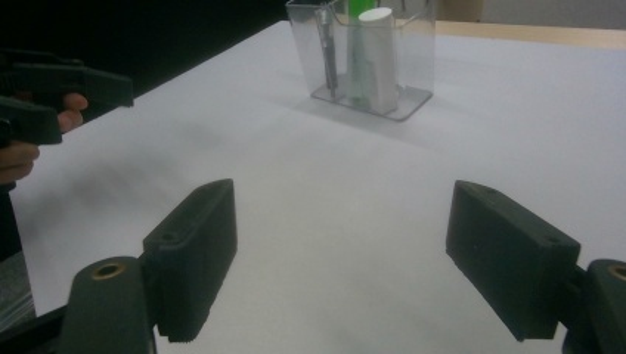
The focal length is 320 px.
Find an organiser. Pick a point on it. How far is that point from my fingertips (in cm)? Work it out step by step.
Where the fingertips would meet: at (337, 195), depth ≈ 11.2 cm
Organiser: at (363, 39), depth ≈ 26.5 cm
Forward = object depth − fingertip depth = 26.5 − 11.2 = 15.3 cm
Right of the fingertips ≈ 3.4 cm
Down from the fingertips ≈ -12.1 cm
Total distance = √(forward² + right² + down²) = √(15.3² + 3.4² + (-12.1)²) = 19.8 cm
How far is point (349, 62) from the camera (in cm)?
29.5
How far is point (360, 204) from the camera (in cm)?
23.7
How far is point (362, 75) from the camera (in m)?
0.293
